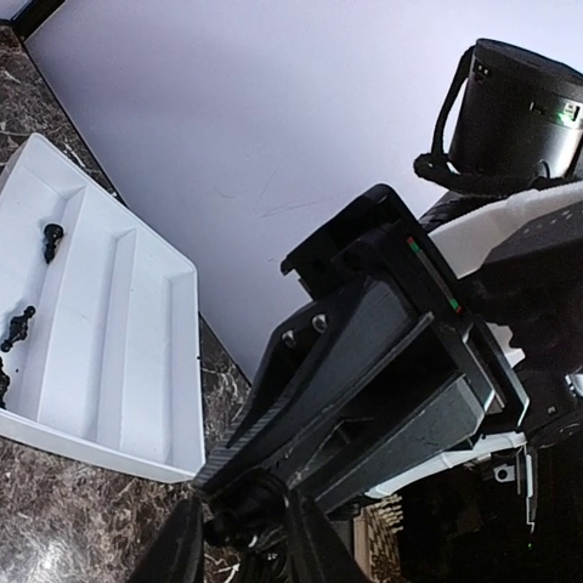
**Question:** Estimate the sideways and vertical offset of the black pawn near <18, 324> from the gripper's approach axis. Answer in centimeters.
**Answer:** left by 17.4 centimeters; down by 5.6 centimeters

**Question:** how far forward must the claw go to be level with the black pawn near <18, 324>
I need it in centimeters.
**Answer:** roughly 19.7 centimeters

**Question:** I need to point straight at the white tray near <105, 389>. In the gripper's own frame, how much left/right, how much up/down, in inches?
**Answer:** left by 4.8 inches; down by 5.4 inches

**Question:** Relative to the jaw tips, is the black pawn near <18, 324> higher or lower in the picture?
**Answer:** higher

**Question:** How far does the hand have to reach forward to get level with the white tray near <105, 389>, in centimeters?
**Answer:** roughly 22.7 centimeters

